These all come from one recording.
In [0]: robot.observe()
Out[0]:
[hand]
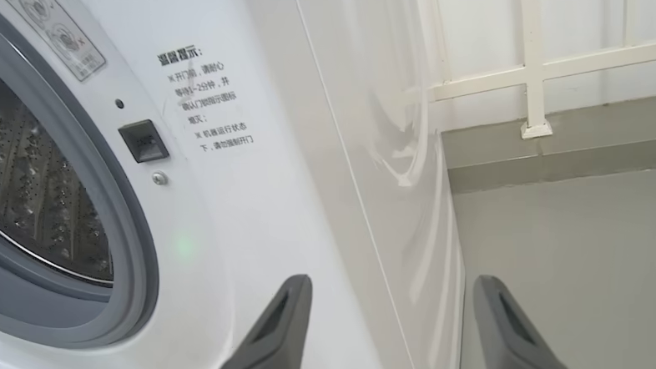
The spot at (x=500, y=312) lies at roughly 8.5 cm from the camera.
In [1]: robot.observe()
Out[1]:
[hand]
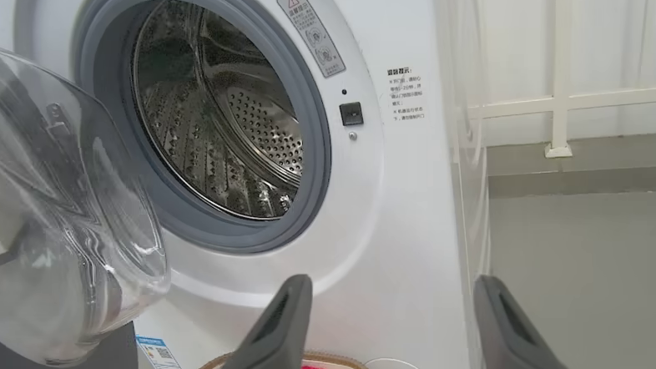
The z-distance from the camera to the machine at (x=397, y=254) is 48.0 cm.
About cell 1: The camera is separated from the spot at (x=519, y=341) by 7.6 cm.
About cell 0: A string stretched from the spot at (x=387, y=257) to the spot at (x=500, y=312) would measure 22.7 cm.
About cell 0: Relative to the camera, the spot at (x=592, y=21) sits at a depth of 103.2 cm.
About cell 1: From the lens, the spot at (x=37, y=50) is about 58.9 cm away.
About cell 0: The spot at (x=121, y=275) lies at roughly 32.5 cm from the camera.
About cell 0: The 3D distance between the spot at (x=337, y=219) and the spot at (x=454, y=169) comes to 90.1 cm.
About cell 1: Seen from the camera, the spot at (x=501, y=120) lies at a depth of 138.2 cm.
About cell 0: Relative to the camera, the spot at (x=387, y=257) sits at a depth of 31.0 cm.
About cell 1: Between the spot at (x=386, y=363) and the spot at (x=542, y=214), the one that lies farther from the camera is the spot at (x=542, y=214).
